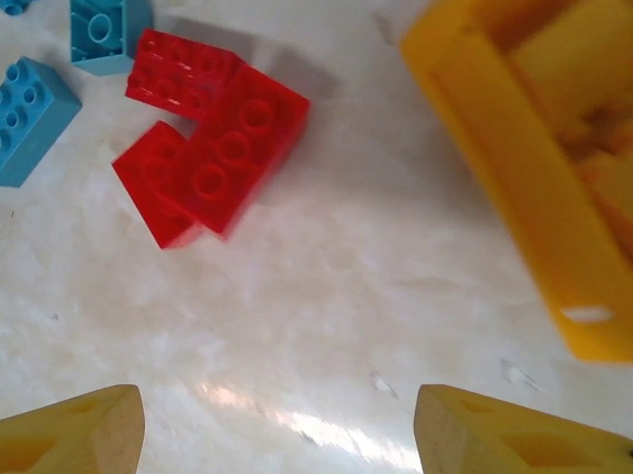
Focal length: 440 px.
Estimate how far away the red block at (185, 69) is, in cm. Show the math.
Physical span ≈ 3.1 cm
Opposite edges: (173, 112), (194, 42)
Span in pixels = √((194 − 173)² + (112 − 42)²) = 73 px
Distance from the camera = focal length × physical span / span in pixels = 440 × 3.1 / 73 = 18.7 cm
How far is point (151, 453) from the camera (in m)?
0.228
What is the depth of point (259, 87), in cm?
17.5
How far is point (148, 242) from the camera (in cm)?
22.3
